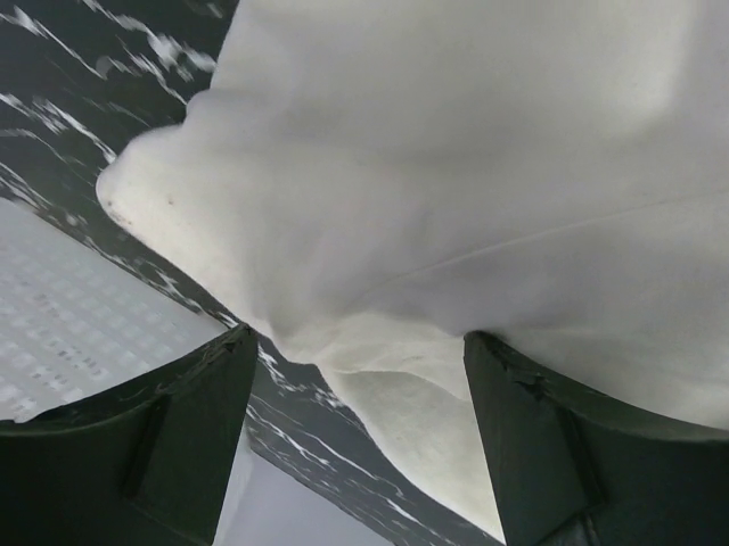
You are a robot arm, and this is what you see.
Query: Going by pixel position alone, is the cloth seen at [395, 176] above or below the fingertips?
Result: above
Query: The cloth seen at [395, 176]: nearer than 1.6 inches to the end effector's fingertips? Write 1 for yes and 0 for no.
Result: 0
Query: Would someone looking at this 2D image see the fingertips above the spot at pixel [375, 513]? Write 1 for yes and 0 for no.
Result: 1
